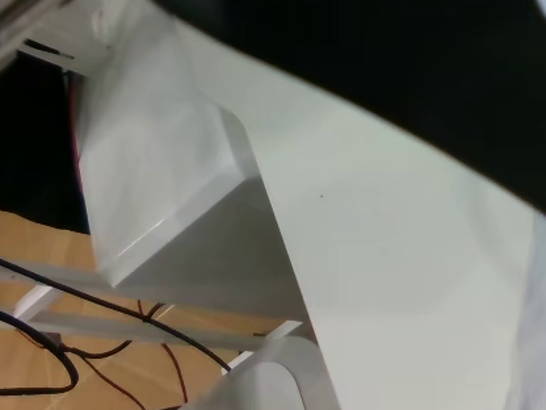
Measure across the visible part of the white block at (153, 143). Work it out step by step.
Real span ≈ 42.9 cm
Edges: (117, 38), (209, 308)
Apparent span = √((209 - 117)² + (308 - 38)²) = 285 px
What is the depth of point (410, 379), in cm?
35.9
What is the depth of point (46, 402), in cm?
186.8
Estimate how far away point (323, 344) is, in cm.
39.2
